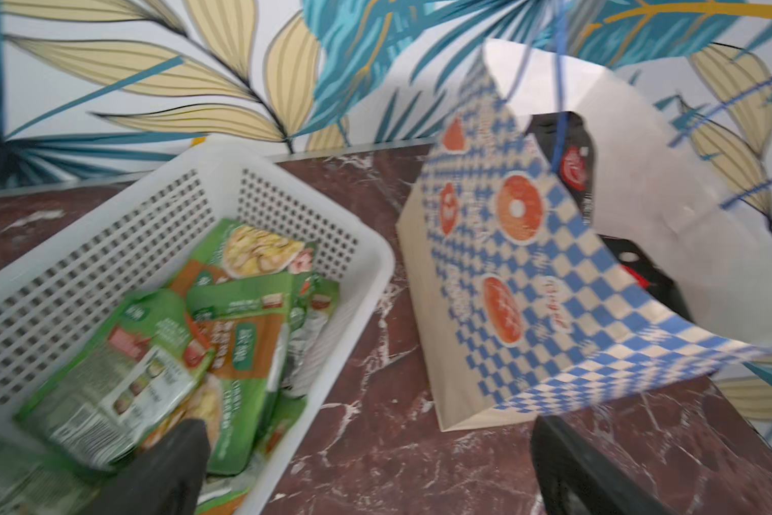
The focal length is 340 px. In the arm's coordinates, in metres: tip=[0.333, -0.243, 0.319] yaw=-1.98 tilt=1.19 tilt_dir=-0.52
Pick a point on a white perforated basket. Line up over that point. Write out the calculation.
White perforated basket: pixel (94, 262)
Where the gripper would land: (280, 510)
Gap right in the picture ~ -0.210 m
Gap up in the picture ~ 0.170 m
Picture right, in the arm's axes = (cos(yaw), sin(yaw)) = (cos(-1.98), sin(-1.98)) = (-0.398, -0.917)
Picture up, in the arm's axes = (-sin(yaw), cos(yaw)) = (0.917, -0.398)
Move = gap right * picture right + gap up * picture up = -0.210 * (-0.398, -0.917) + 0.170 * (0.917, -0.398) = (0.239, 0.125) m
New position = tip + move = (0.333, -0.243) + (0.239, 0.125) = (0.572, -0.118) m
Distance to move = sqrt(0.239**2 + 0.125**2) = 0.270 m
Lined up before moving (within 0.02 m)? 0.270 >= 0.02, so no
